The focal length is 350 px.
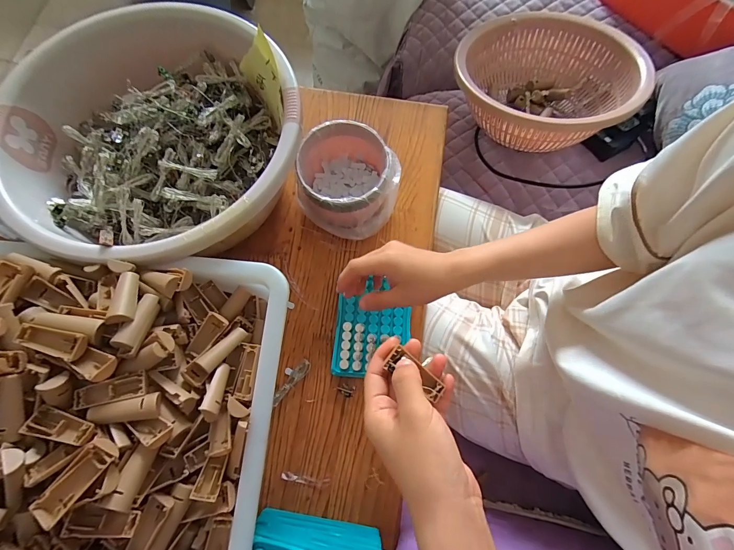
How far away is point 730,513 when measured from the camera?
180 millimetres

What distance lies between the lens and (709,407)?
0.739 ft

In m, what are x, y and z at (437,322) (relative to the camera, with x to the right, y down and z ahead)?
(0.094, 0.063, 0.457)

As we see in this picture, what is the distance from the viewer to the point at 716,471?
198 millimetres

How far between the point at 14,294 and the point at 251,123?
0.30 meters

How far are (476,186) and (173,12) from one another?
48.7cm

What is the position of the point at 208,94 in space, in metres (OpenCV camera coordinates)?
(-0.205, -0.233, 0.447)

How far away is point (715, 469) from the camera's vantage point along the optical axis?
7.84 inches

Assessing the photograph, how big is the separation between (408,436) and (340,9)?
3.086ft

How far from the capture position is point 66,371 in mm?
273

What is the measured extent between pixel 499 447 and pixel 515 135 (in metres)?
0.45

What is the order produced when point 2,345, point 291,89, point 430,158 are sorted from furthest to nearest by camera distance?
point 430,158
point 291,89
point 2,345

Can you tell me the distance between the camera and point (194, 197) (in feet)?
1.33

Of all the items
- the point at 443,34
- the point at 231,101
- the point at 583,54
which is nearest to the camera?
the point at 231,101

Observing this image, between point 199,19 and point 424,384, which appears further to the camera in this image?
point 199,19

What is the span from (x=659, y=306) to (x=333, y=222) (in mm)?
355

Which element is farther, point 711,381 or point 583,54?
point 583,54

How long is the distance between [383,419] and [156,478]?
195 millimetres

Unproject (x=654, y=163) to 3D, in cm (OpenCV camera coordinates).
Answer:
(24.2, -9.4, 29.1)

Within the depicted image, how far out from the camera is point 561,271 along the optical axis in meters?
0.37

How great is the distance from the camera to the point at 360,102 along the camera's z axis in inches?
21.17

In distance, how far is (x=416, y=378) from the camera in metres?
0.24

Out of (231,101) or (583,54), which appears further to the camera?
(583,54)
